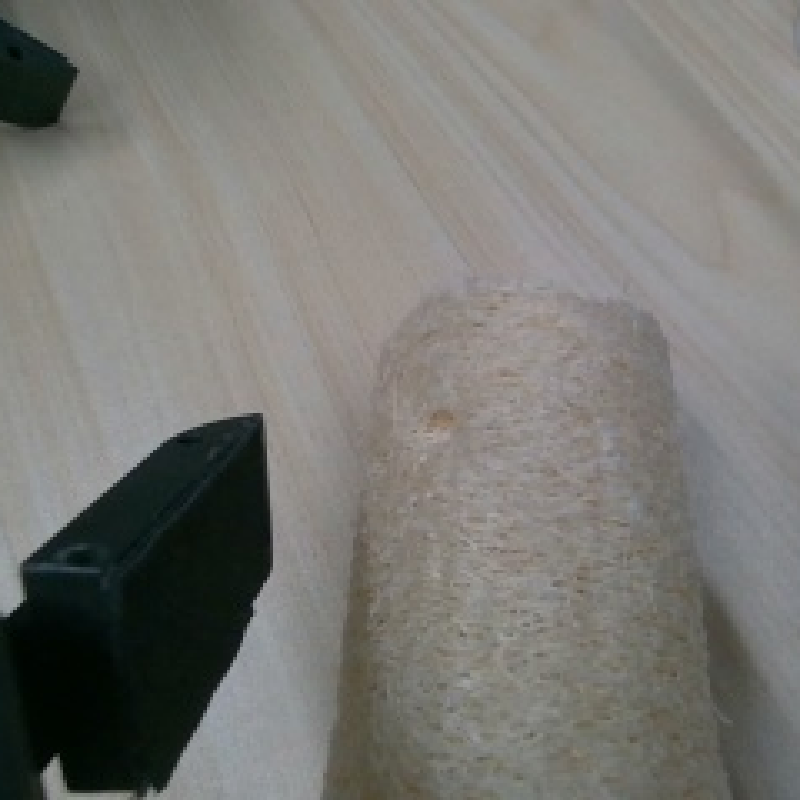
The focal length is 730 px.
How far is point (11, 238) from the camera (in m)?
0.166
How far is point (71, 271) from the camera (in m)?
0.161
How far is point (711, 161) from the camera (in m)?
0.170
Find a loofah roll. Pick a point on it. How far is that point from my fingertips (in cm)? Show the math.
Where the fingertips would meet: at (539, 442), depth ≈ 11.2 cm
Loofah roll: at (525, 658), depth ≈ 7.8 cm
Forward = object depth - fingertip depth = 7.8 - 11.2 = -3.4 cm
Right of the fingertips ≈ -0.4 cm
Down from the fingertips ≈ 2.1 cm
Total distance = √(forward² + right² + down²) = √((-3.4)² + (-0.4)² + 2.1²) = 4.0 cm
